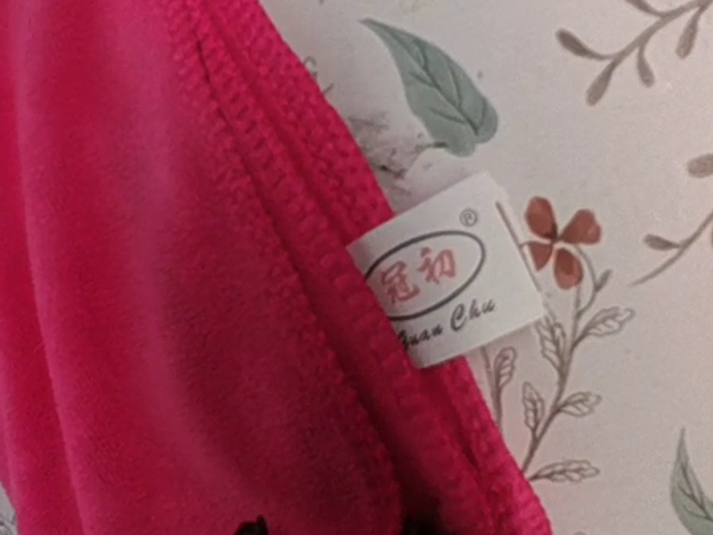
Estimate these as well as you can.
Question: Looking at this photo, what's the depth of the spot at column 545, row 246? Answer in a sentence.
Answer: The photo places the spot at column 545, row 246 at a depth of 8.8 cm.

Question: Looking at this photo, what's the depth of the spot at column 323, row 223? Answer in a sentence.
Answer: The photo places the spot at column 323, row 223 at a depth of 9.1 cm.

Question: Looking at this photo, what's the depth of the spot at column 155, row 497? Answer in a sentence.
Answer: The photo places the spot at column 155, row 497 at a depth of 10.9 cm.

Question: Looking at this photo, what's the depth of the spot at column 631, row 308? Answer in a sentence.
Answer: The photo places the spot at column 631, row 308 at a depth of 8.3 cm.

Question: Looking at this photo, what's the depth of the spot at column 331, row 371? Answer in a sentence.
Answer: The photo places the spot at column 331, row 371 at a depth of 9.3 cm.

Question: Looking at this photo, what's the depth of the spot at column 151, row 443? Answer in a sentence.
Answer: The photo places the spot at column 151, row 443 at a depth of 10.7 cm.

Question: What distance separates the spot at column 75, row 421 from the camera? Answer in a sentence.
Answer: The spot at column 75, row 421 has a depth from the camera of 11.0 cm.

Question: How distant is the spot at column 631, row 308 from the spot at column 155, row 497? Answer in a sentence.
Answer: The estimated distance from the spot at column 631, row 308 to the spot at column 155, row 497 is 10.4 cm.

